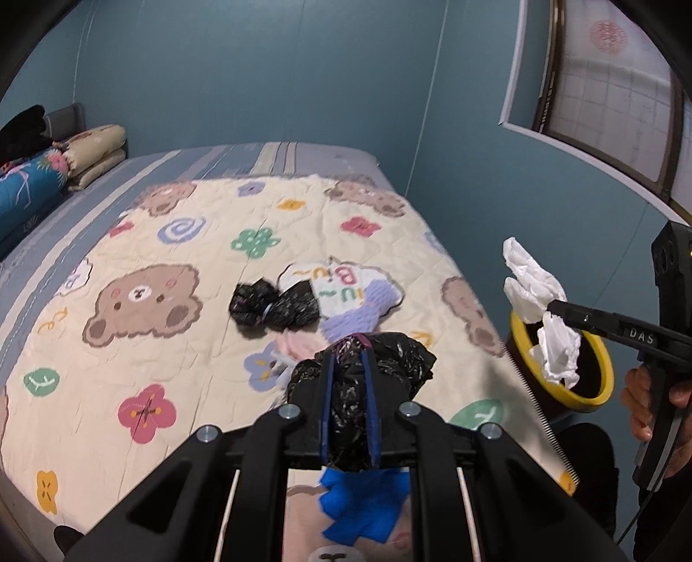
1. Not the pixel distance, the real one: how far is the surface at (292, 91) from the surface at (559, 244)?
158 cm
2. Depth ordering question: the surface at (309, 338) in front of the surface at (517, 153) relative to the camera? Yes or no?
Yes
3. i need the depth for the surface at (525, 253)
20 cm
4. Work out how far the surface at (292, 91) is from the camera's viewpoint.
124 cm
5. Estimate depth: the surface at (137, 325).
31 cm
6. What depth does the camera see the surface at (506, 377) at?
31 cm
7. Quick one: depth of the surface at (559, 244)?
57 cm
8. Tell me the distance between the surface at (517, 153) and the surface at (506, 377).
82 cm
